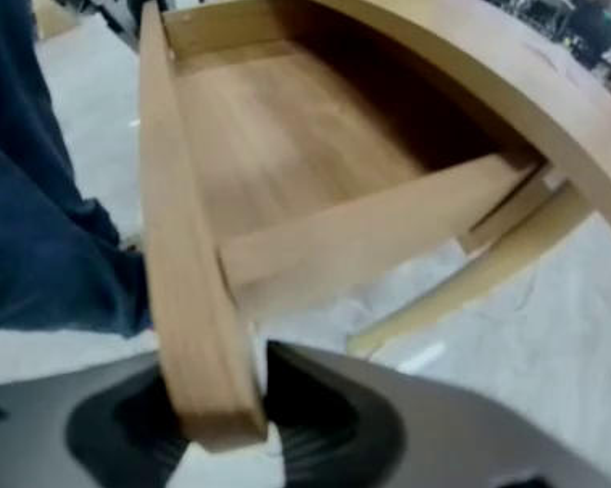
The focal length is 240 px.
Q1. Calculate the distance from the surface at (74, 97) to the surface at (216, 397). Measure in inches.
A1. Roughly 58.3 inches.

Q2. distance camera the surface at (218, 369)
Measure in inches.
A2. Depth: 3.3 inches.

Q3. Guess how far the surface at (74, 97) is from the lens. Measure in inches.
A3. It's about 28.1 inches away.

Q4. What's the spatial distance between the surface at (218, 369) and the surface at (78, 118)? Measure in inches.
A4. I'd say 48.4 inches.

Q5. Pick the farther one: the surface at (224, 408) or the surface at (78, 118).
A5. The surface at (78, 118), I'd say.

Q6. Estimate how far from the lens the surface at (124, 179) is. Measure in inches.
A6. The surface at (124, 179) sits about 21.9 inches away.

